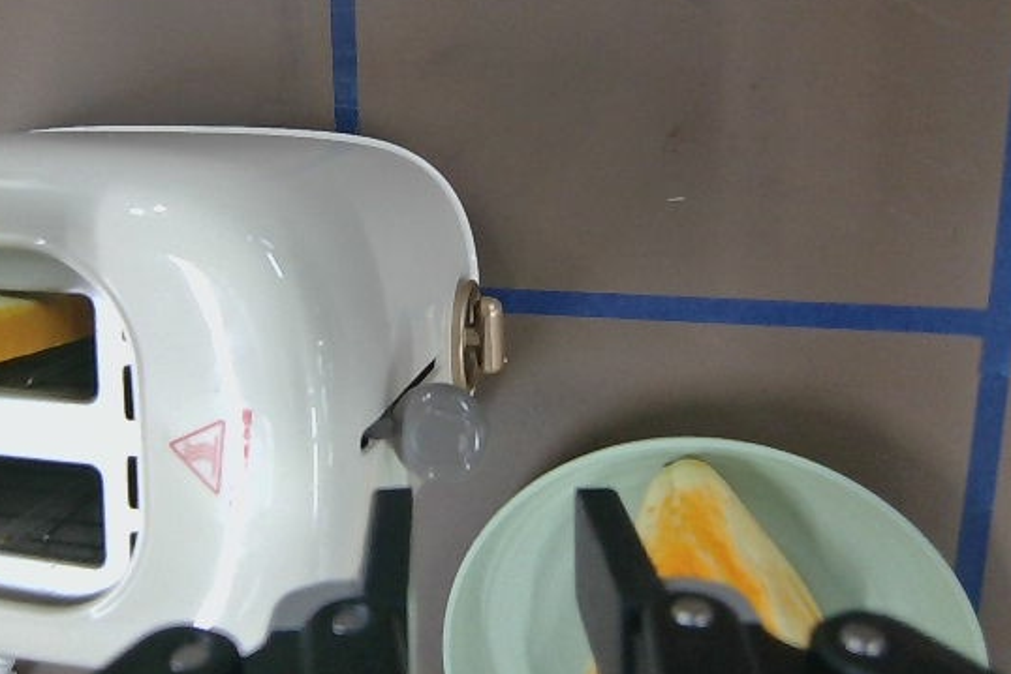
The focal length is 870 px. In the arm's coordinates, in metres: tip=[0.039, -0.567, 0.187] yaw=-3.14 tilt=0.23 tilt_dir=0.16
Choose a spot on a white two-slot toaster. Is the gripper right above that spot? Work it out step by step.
White two-slot toaster: at (59, 504)
Spot straight below the gripper: (570, 315)
Error right in the picture ≈ -0.128 m
Error up in the picture ≈ -0.026 m
Picture right, in the arm's axes = (cos(yaw), sin(yaw)) = (cos(-3.14), sin(-3.14)) = (-1.000, -0.002)
Picture up, in the arm's axes = (-sin(yaw), cos(yaw)) = (0.002, -1.000)
Move = error right × picture right + error up × picture up = -0.128 × (-1.000, -0.002) + (-0.026) × (0.002, -1.000) = (0.128, 0.026) m
Goal = tip + move = (0.039, -0.567) + (0.128, 0.026) = (0.167, -0.541) m
Distance to move = √(0.128² + 0.026²) = 0.131 m
Lined up (within 0.02 m)? 0.131 ≥ 0.02, so no
